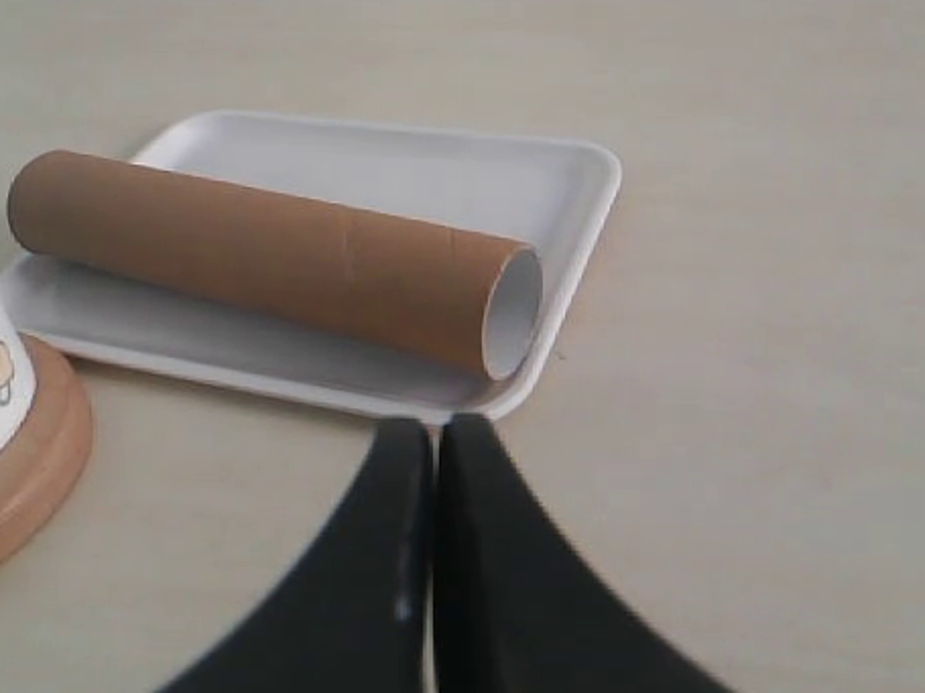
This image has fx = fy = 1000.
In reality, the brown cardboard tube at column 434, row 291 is 5 centimetres wide.
